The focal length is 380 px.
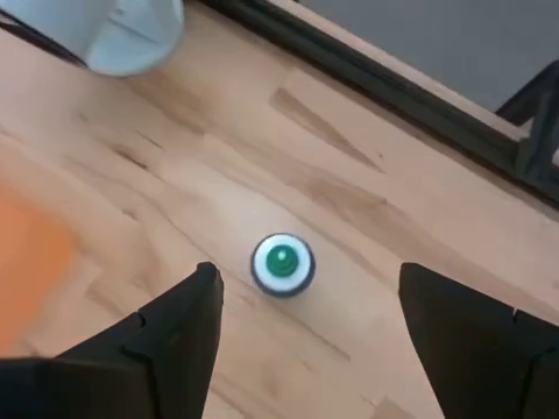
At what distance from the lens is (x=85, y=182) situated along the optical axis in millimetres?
293

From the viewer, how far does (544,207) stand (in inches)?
11.18

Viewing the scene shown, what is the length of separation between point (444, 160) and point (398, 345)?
0.471 ft

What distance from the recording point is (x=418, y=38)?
37.77 inches

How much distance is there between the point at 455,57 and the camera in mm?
947

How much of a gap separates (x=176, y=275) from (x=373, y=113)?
19.8 cm

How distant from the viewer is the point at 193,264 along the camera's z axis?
0.277 metres

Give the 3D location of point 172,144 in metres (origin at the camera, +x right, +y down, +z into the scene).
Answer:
(-0.085, -0.051, 0.300)

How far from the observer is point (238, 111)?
12.04 inches

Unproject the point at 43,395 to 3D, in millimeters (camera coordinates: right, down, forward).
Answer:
(-23, 18, 36)

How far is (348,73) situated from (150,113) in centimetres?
16.3

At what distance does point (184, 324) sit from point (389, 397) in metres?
0.230

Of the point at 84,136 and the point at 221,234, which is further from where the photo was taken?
the point at 84,136

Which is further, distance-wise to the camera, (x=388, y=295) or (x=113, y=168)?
(x=113, y=168)

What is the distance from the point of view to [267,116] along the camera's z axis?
304 mm

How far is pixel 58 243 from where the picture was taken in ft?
0.925

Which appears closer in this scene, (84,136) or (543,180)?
(543,180)

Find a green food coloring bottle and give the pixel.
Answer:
[283, 264]
